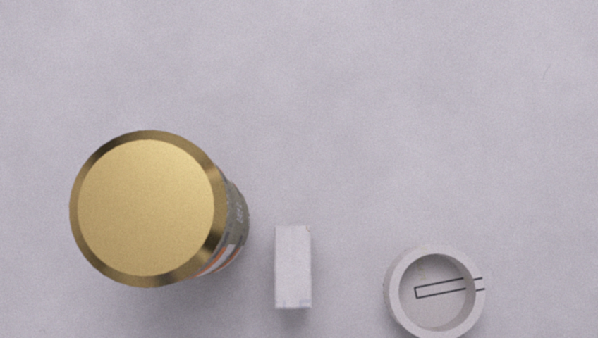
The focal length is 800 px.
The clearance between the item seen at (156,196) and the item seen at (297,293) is 1.3 cm.
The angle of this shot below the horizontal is 84 deg.
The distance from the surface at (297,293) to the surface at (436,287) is 8.0 cm.
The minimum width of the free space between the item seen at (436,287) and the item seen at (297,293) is 3.6 cm.
